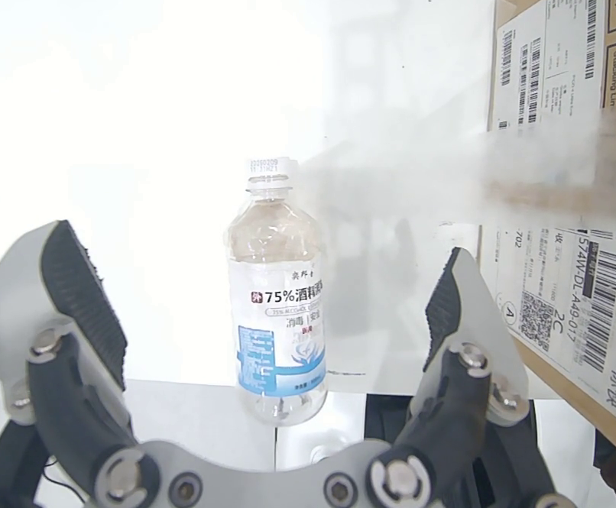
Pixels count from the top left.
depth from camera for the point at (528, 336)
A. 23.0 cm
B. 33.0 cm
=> A.
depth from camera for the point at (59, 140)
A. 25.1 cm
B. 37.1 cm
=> A.
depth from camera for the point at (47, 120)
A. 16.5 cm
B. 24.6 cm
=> B.
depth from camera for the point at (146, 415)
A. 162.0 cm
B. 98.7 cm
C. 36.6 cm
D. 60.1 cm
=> B.
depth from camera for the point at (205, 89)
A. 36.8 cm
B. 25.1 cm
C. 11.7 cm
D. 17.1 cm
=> B.
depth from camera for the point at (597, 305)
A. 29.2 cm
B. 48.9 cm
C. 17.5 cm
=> C.
